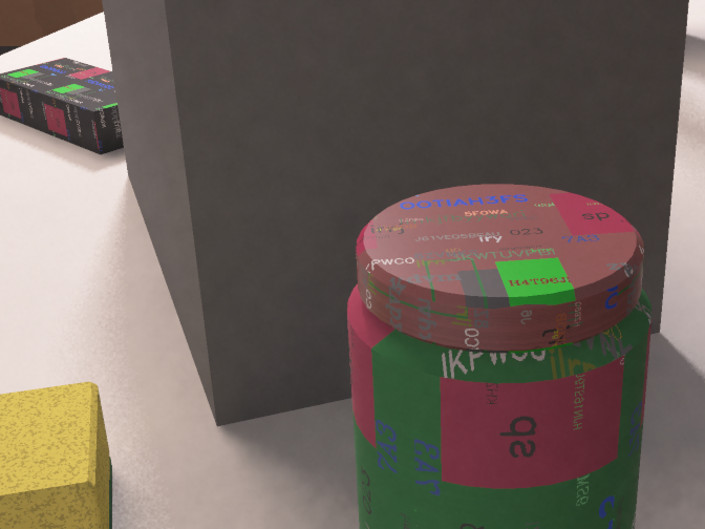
Query: Work out how far the jar at (498, 362) is from the camera's viewpoint.
Result: 253 millimetres
Query: What is the distance between the spot at (599, 39) and the box at (63, 102), measured point to point?
Result: 438 millimetres
Query: Camera-to-spot at (233, 431) range?
Result: 426 millimetres
